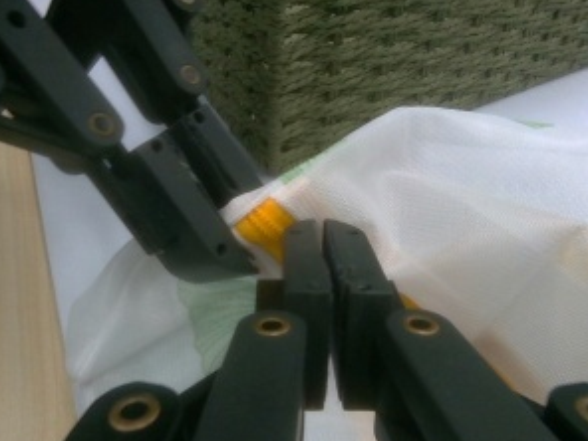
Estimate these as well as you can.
Say the depth of the surface at 219,106. No need to be exact. -> 24 centimetres
Estimate the real-world distance between the surface at 463,58 and the surface at 382,38. No need to be exact. -> 6 centimetres
Under 11 centimetres from the camera, the surface at 463,58? Reply YES or NO. -> NO
Work out which of the surface at 257,338 and the surface at 382,38 is closer to the camera. -> the surface at 257,338
Determine whether the surface at 90,165 is positioned farther from the camera than the surface at 108,227. Reply YES or NO. -> NO
how far away is the surface at 497,100 from the camera in this shot
No need to be exact. -> 27 centimetres
Next, the distance between the surface at 108,227 and the surface at 257,338. No need to be exact. -> 16 centimetres
